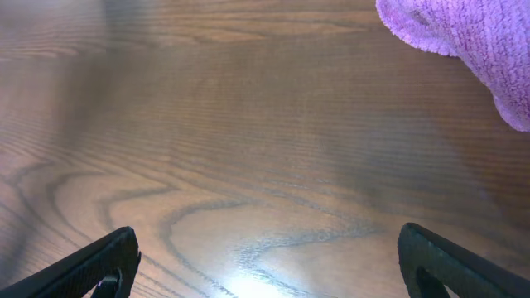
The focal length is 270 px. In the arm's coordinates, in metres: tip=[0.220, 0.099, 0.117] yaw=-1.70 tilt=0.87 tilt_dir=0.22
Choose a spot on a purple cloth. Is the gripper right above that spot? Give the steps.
Purple cloth: pixel (475, 30)
Where the gripper would land: (325, 249)
Error right in the picture ≈ 0.108 m
Error up in the picture ≈ 0.118 m
Picture right, in the arm's axes = (cos(yaw), sin(yaw)) = (cos(-1.70), sin(-1.70)) = (-0.129, -0.992)
Picture up, in the arm's axes = (-sin(yaw), cos(yaw)) = (0.992, -0.129)
Move = error right × picture right + error up × picture up = 0.108 × (-0.129, -0.992) + 0.118 × (0.992, -0.129) = (0.103, -0.122) m
Goal = tip + move = (0.220, 0.099) + (0.103, -0.122) = (0.323, -0.023) m
Length of the move = √(0.103² + (-0.122)²) = 0.160 m
Lined up (within 0.02 m)? 0.160 ≥ 0.02, so no
